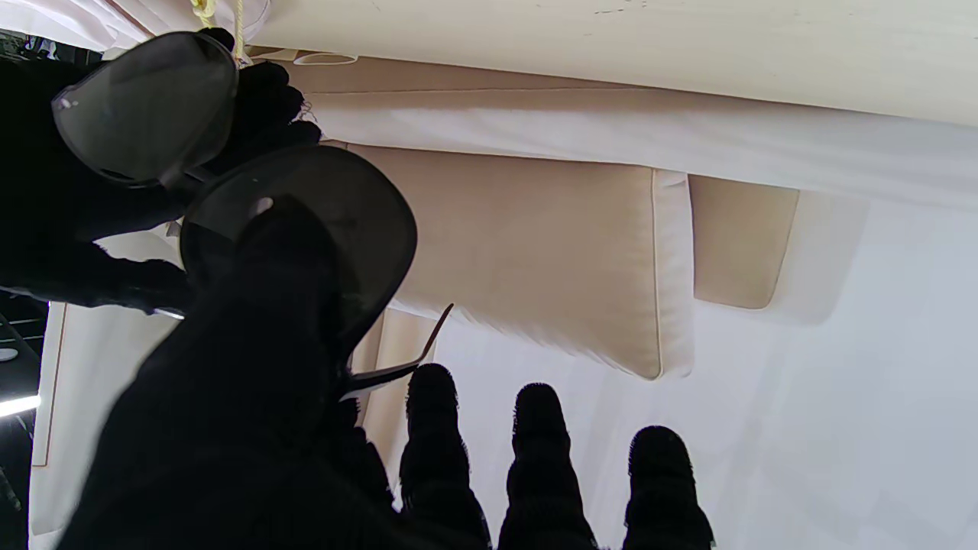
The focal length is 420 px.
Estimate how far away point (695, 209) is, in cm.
41.2
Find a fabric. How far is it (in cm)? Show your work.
Pixel: (555, 254)
Edges: (514, 334), (527, 159)
Apparent size = √((527 − 514)² + (334 − 159)²) = 175 px
Real size ≈ 20.6 cm
Depth = focal length × real size / apparent size = 420 × 20.6 / 175 = 49.4 cm
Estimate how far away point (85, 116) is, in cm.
17.8
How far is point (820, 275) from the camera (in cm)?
38.2
